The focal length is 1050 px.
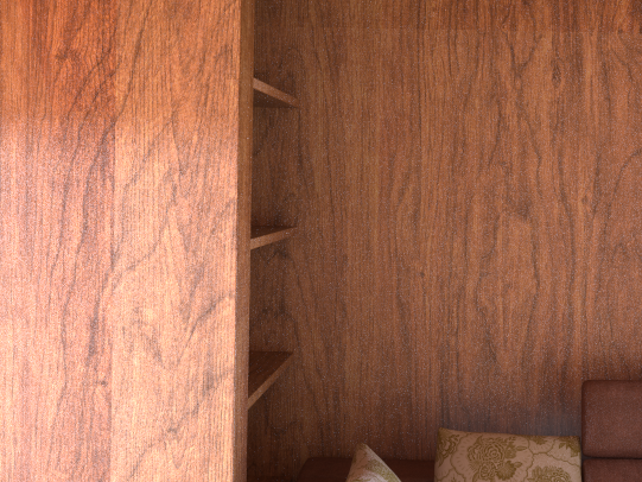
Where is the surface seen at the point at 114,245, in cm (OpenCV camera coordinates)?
(-45, 1, 238)

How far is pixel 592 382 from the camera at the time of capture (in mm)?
2896

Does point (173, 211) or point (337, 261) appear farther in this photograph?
point (337, 261)

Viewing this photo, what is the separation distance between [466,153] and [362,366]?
2.33ft

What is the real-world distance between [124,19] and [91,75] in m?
0.14

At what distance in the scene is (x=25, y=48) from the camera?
7.82 ft

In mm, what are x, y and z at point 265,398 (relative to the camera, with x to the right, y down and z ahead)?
(-165, 474, 3223)

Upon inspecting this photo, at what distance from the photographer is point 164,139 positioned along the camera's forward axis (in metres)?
2.36

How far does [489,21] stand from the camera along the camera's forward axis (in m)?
3.07

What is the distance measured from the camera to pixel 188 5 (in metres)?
2.33

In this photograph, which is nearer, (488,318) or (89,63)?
(89,63)

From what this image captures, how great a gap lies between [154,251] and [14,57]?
53cm

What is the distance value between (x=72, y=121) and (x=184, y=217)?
1.07 ft

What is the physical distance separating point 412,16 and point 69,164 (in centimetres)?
120

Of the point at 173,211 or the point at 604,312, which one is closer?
the point at 173,211

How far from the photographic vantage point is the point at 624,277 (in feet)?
10.0

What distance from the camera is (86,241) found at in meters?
2.39

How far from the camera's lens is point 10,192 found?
7.90ft

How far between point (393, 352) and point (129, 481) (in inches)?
39.6

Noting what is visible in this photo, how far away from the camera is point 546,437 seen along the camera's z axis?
9.45 feet

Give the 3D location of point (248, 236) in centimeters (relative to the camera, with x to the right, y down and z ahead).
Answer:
(-17, -1, 247)
